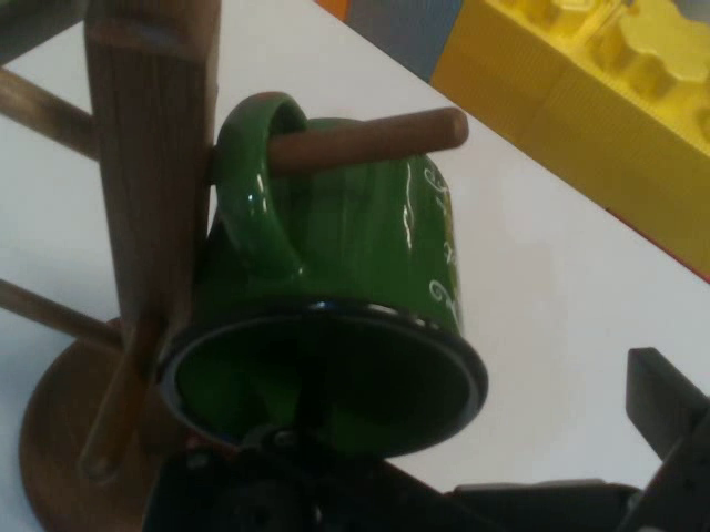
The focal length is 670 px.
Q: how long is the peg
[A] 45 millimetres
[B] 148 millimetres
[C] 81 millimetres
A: [A]
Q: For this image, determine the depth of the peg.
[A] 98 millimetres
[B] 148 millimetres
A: [B]
